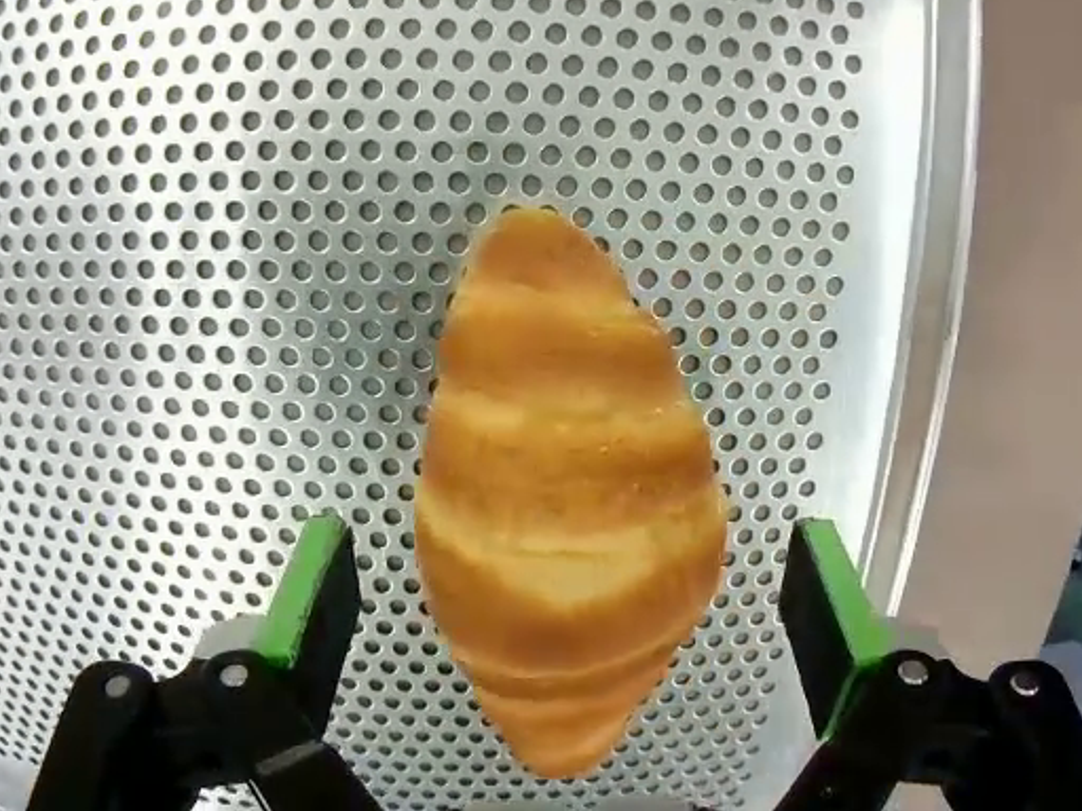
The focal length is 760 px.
Q1. what is distance of the perforated metal tray to the camera
Give it in inches.
A1. 6.3

Q2. For a two-finger grasp, how wide is the bread, in inches?
A2. 2.5

Q3. Give me the depth of the bread. Give it in inches.
A3. 5.5

